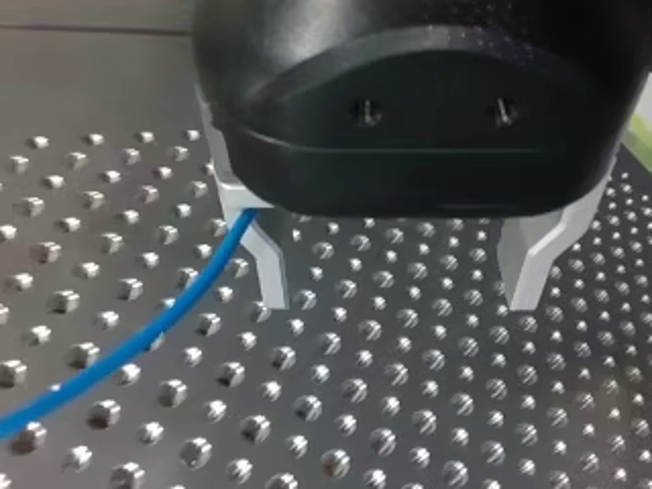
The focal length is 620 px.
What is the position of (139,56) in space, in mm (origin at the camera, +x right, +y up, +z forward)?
(-85, 86, 290)

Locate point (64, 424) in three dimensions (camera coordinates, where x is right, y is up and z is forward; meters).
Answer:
(-0.073, -0.050, 0.175)

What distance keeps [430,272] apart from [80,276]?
5.58 inches

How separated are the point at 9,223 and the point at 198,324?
70 millimetres

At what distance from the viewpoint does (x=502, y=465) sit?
0.220 meters

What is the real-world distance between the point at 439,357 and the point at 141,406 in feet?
0.377

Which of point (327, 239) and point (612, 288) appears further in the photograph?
point (612, 288)

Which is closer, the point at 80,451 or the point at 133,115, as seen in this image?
the point at 80,451

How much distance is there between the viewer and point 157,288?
215mm

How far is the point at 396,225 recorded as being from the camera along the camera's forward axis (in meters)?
0.282

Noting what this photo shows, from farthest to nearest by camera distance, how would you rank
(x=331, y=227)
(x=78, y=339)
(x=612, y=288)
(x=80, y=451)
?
(x=612, y=288) > (x=331, y=227) > (x=78, y=339) > (x=80, y=451)

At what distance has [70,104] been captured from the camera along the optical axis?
0.834 feet

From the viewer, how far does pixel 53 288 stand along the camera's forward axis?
200mm

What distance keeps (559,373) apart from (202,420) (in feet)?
0.507

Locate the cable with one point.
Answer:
(133, 345)

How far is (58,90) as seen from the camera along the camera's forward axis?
10.10 inches

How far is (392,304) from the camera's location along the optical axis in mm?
250

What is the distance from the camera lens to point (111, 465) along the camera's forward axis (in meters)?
0.172
